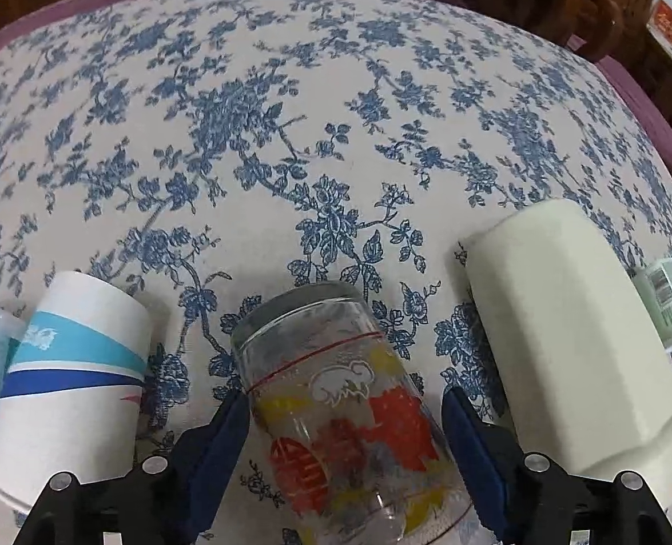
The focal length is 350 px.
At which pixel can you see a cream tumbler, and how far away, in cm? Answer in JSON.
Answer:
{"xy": [577, 339], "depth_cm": 10.3}

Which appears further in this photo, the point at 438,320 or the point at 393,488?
the point at 438,320

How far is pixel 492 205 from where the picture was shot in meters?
0.21

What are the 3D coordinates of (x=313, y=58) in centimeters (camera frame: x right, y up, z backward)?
(-1.9, 17.5, -24.7)

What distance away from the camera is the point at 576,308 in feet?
0.35

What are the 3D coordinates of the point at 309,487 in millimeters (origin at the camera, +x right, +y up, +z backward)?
(-8, -60, -86)

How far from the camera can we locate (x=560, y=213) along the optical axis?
12.4 cm

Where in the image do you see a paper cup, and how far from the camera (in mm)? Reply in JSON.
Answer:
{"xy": [74, 373], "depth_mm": 87}

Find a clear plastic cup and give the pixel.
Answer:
[357,440]

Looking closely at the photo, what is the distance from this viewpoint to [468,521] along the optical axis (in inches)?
3.05

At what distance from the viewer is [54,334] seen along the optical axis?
0.09 meters

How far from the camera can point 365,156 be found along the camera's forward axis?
0.21 m

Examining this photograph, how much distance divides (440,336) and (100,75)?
1.094 ft

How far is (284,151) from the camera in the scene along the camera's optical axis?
19.9 centimetres

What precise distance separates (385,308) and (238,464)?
0.325 ft

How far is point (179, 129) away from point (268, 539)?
0.23 m

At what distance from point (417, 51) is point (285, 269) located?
0.842ft

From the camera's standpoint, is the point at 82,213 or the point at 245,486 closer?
the point at 245,486

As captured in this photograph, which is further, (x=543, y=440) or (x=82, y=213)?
(x=82, y=213)

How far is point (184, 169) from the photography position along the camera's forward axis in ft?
0.61
